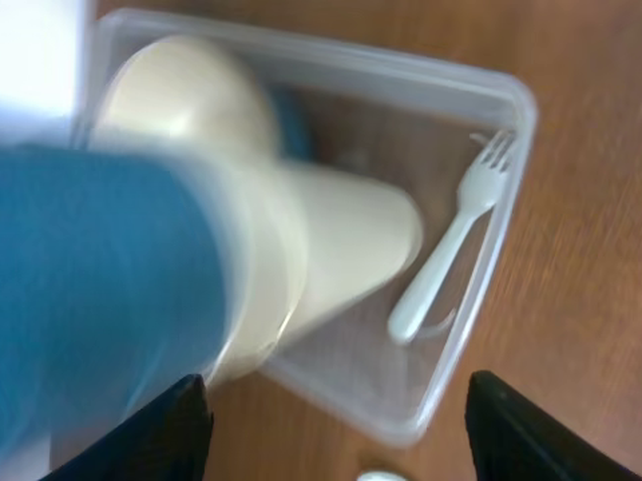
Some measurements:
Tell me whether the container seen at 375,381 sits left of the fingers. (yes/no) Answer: no
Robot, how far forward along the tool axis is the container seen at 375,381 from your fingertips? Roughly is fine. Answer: about 19 centimetres
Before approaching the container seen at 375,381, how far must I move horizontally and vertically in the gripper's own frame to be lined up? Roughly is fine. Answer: 3 centimetres to the right / 18 centimetres down
